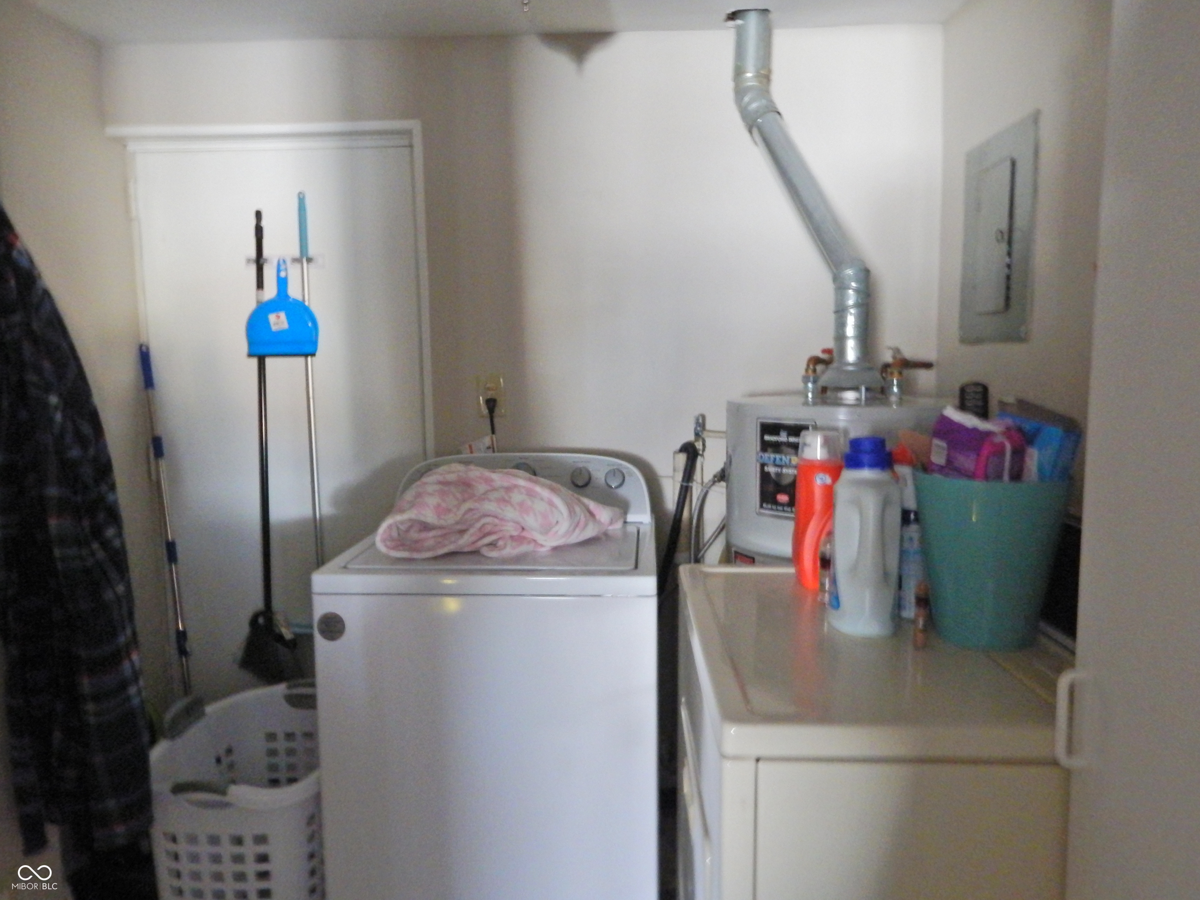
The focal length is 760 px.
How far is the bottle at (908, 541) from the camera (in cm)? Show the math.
Edge pixels: (903, 443), (911, 619)
Physical size ≈ 29.1 cm
Size in the image = √((911 − 903)² + (619 − 443)²) = 176 px
Depth = focal length × physical size ÷ size in the image = 760 × 29.1 ÷ 176 = 125.7 cm
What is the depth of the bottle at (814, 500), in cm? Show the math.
Edge pixels: (824, 429), (809, 589)
Physical size ≈ 30.0 cm
Size in the image = √((824 − 809)² + (589 − 429)²) = 161 px
Depth = focal length × physical size ÷ size in the image = 760 × 30.0 ÷ 161 = 141.6 cm
